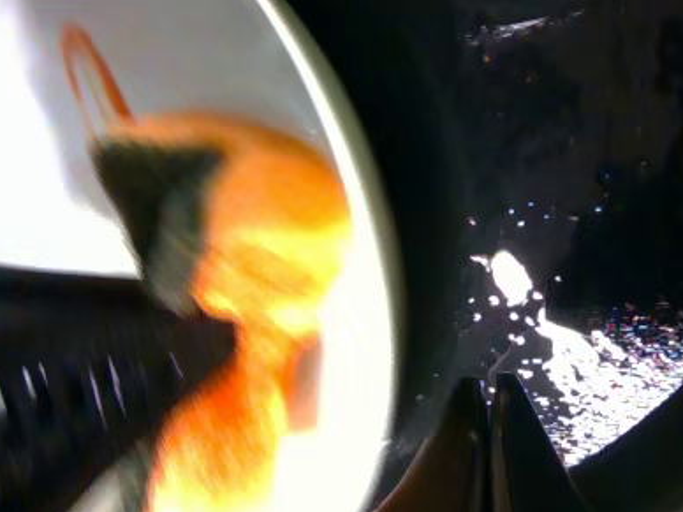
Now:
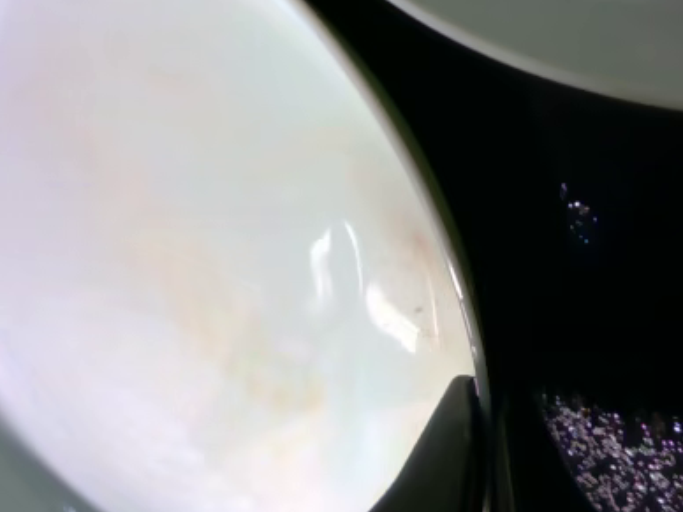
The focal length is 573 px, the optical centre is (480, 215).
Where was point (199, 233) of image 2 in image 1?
[16, 77]
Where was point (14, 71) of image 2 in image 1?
out of view
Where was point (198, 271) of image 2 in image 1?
[13, 112]
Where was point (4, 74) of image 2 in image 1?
out of view
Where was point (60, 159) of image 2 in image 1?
out of view
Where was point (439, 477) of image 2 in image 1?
on the gripper
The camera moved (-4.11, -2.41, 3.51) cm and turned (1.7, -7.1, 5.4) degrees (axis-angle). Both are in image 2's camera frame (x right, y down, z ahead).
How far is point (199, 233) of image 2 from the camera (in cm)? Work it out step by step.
Same point in image 1: (16, 77)
Lens distortion: too large to triangulate
Depth by eye: about 12.3 cm
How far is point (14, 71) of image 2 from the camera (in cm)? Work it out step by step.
Same point in image 1: out of view, so can't triangulate
Depth by eye: about 12.8 cm
